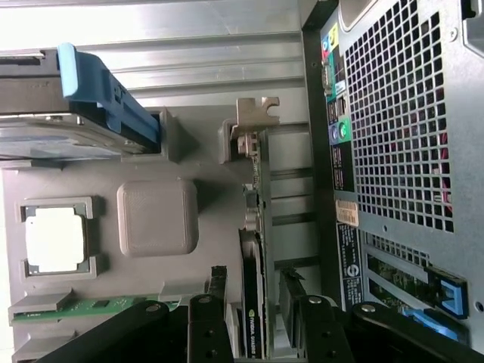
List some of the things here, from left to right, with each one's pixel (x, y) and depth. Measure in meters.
1. hard drive: [63, 103]; 0.098 m
2. green RAM module: [79, 308]; 0.227 m

